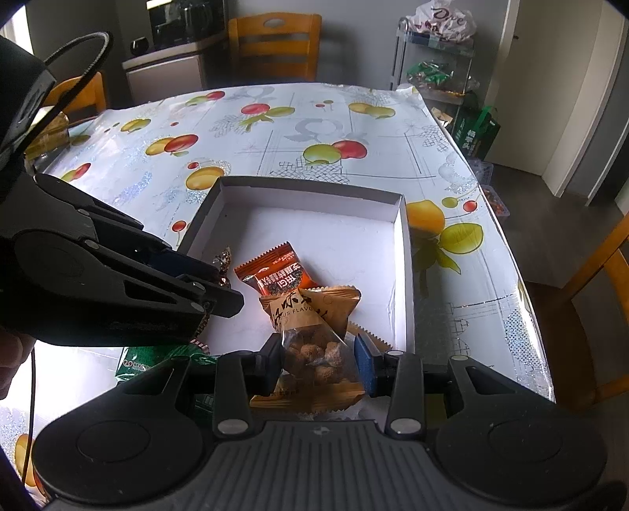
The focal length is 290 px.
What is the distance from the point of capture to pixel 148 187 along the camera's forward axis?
1.169ft

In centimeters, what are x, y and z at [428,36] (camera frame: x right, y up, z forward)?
(44.4, 97.0, 86.0)

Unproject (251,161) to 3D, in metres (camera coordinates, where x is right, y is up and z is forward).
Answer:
(-0.098, 0.152, 0.381)

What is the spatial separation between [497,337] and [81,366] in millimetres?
386

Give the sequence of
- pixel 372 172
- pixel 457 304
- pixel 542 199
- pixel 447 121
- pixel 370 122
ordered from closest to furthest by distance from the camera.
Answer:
pixel 457 304 < pixel 372 172 < pixel 370 122 < pixel 447 121 < pixel 542 199

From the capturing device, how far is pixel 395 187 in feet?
1.147

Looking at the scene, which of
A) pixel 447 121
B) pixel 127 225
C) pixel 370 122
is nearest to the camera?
pixel 127 225

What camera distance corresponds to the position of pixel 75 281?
7.1cm

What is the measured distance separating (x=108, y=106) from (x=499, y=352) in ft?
3.294

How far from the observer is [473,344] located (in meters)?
0.220

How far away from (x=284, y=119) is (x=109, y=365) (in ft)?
1.488

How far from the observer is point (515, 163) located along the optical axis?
1.718m

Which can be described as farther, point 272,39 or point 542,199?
point 542,199

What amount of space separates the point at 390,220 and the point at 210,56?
1.226 m

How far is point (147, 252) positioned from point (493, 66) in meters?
1.732

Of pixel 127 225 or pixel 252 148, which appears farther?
pixel 252 148

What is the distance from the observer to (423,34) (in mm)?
859

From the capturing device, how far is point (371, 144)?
41.2cm

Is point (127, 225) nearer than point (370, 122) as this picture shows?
Yes

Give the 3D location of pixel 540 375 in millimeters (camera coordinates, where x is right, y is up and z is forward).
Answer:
(176, -85, 175)

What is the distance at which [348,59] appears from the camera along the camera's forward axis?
1.168m

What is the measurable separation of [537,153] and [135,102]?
255.5 cm

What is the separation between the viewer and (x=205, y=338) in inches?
8.87
